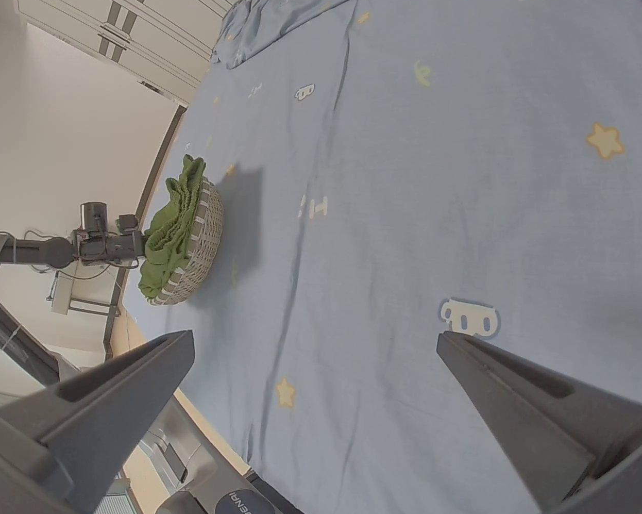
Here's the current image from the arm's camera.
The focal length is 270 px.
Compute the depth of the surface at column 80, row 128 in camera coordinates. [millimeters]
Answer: Approximately 2056 millimeters.
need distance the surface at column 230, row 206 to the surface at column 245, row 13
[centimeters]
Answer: Approximately 82.5 centimeters.
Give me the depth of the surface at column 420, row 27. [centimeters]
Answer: Approximately 29.1 centimeters.
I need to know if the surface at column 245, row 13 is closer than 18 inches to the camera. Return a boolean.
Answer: False
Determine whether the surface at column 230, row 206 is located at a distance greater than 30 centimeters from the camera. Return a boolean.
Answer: True
